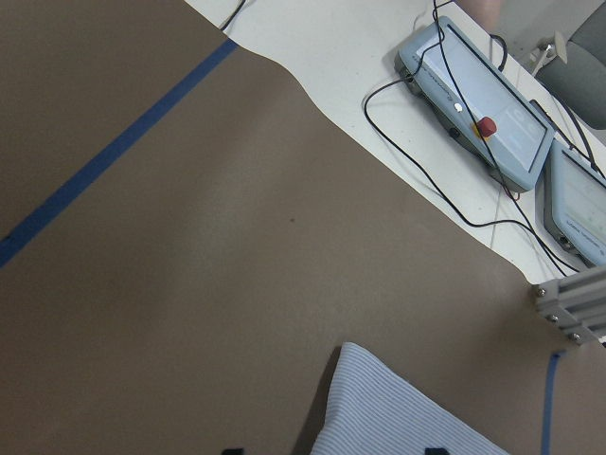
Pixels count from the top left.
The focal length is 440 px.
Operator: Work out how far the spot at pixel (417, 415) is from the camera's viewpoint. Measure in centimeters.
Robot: Approx. 30.3 centimetres.
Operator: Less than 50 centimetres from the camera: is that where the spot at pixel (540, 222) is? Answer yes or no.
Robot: No.
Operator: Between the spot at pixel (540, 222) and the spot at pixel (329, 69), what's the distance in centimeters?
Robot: Approx. 42.2 centimetres.
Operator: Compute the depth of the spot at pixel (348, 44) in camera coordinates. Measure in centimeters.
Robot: Approx. 66.0 centimetres.
